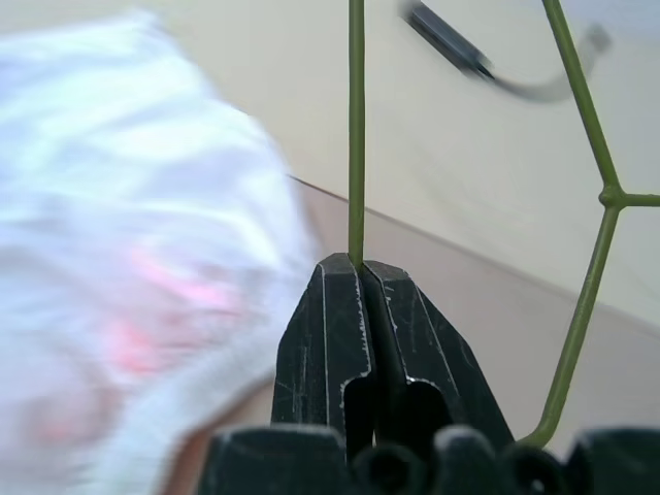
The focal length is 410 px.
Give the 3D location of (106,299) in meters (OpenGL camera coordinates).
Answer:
(-0.108, -0.027, -0.200)

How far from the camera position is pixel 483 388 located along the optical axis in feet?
0.20

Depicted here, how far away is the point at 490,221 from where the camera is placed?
28.2cm

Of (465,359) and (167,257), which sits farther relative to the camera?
(167,257)

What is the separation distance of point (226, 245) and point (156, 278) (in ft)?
0.14

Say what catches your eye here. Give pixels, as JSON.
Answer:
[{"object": "wire hanger", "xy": [355, 135]}]

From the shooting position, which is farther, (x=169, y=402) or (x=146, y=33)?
(x=146, y=33)

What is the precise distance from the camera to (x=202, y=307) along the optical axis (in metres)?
0.20

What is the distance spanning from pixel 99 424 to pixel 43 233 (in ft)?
0.39

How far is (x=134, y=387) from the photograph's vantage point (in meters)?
0.18

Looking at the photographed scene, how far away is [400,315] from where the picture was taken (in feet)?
0.23

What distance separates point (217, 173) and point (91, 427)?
166mm

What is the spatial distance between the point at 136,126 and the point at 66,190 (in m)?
0.07

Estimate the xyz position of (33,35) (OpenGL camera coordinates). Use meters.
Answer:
(-0.258, 0.186, -0.357)

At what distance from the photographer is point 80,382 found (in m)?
0.17

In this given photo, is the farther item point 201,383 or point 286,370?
point 201,383

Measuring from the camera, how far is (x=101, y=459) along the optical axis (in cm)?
15.9

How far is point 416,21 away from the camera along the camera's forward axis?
1.431ft
